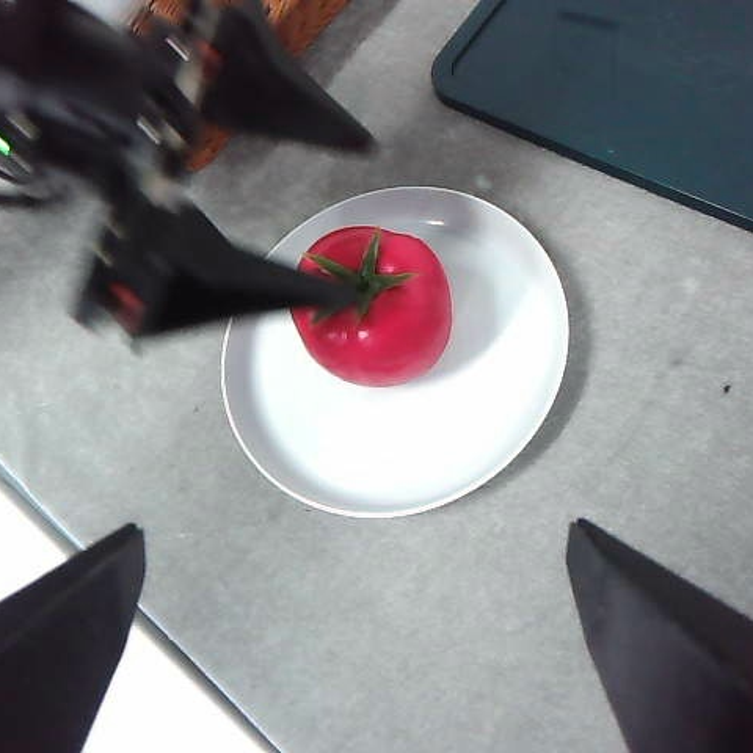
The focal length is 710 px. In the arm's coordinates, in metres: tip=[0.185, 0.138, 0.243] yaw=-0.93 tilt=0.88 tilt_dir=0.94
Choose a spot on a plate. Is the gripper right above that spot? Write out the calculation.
Plate: pixel (471, 425)
Where the gripper would land: (525, 652)
Offset right in the image ≈ -0.014 m
Offset up in the image ≈ 0.104 m
Image right, in the arm's axes = (cos(yaw), sin(yaw)) = (cos(-0.93), sin(-0.93)) = (0.598, -0.802)
Image up, in the arm's axes = (-sin(yaw), cos(yaw)) = (0.802, 0.598)
Move = offset right × image right + offset up × image up = -0.014 × (0.598, -0.802) + 0.104 × (0.802, 0.598) = (0.075, 0.073) m
Goal = tip + move = (0.185, 0.138) + (0.075, 0.073) = (0.260, 0.211) m
Length of the move = √(0.075² + 0.073²) = 0.105 m
Lined up (within 0.02 m)? 0.105 ≥ 0.02, so no
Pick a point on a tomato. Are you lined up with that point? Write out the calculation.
Tomato: pixel (377, 308)
Where the gripper would land: (525, 652)
Offset right in the image ≈ -0.042 m
Offset up in the image ≈ 0.138 m
Image right, in the arm's axes = (cos(yaw), sin(yaw)) = (cos(-0.93), sin(-0.93)) = (0.598, -0.802)
Image up, in the arm's axes = (-sin(yaw), cos(yaw)) = (0.802, 0.598)
Move = offset right × image right + offset up × image up = -0.042 × (0.598, -0.802) + 0.138 × (0.802, 0.598) = (0.086, 0.116) m
Goal = tip + move = (0.185, 0.138) + (0.086, 0.116) = (0.271, 0.254) m
Length of the move = √(0.086² + 0.116²) = 0.144 m
Lined up (within 0.02 m)? 0.144 ≥ 0.02, so no
